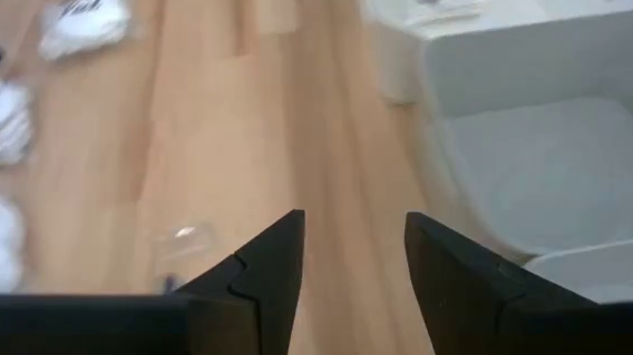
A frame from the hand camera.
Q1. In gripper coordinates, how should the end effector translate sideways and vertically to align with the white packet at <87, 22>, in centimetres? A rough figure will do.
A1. Left: 23 centimetres, up: 6 centimetres.

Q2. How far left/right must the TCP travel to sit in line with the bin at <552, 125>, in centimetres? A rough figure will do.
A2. Right: 16 centimetres.

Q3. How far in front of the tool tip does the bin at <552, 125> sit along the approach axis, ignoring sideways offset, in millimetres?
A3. 170 millimetres.

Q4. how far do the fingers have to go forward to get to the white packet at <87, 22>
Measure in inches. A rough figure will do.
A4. 10 inches.

